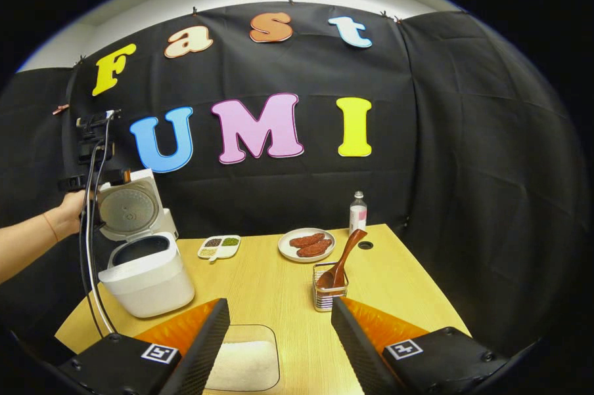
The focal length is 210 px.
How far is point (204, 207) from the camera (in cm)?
90.0
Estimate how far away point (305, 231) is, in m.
0.78
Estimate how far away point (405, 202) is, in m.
0.95
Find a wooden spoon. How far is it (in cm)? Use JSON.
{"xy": [330, 280], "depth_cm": 43.9}
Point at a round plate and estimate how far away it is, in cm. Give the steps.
Position in the image: (301, 232)
Edges: (278, 245), (335, 245)
Apparent size = 335 - 278 = 57 px
Real size ≈ 19.8 cm
Depth = focal length × real size / apparent size = 210 × 19.8 / 57 = 72.9 cm
